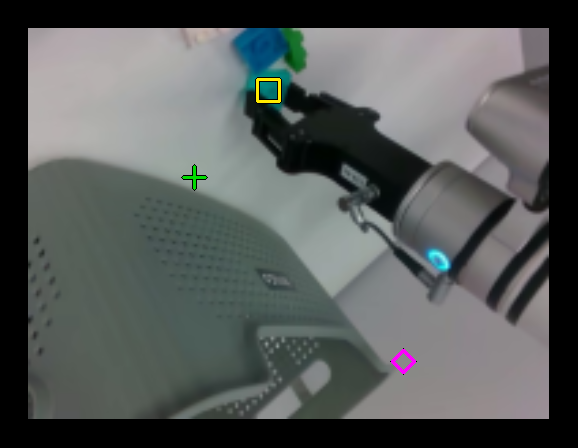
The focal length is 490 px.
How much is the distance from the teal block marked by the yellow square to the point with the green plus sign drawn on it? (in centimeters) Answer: 9.8
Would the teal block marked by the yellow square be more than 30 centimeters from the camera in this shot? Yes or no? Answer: Yes.
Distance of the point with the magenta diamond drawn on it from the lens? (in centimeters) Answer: 79.4
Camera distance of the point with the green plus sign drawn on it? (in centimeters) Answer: 41.8
